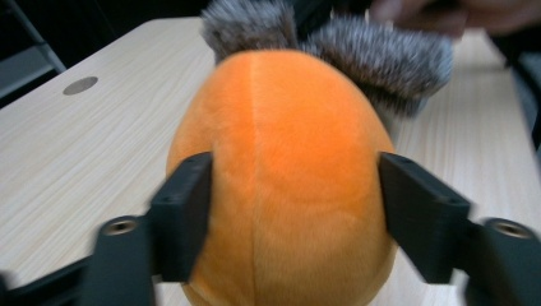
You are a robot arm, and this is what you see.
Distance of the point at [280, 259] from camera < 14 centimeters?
Yes.
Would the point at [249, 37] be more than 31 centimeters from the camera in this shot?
No.
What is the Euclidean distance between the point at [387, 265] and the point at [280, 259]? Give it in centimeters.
Around 3.8 centimeters.
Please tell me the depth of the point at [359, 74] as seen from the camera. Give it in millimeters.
Around 145 millimeters.
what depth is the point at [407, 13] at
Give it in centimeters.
Around 15.9 centimeters.
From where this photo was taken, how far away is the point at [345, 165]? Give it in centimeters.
Around 8.6 centimeters.
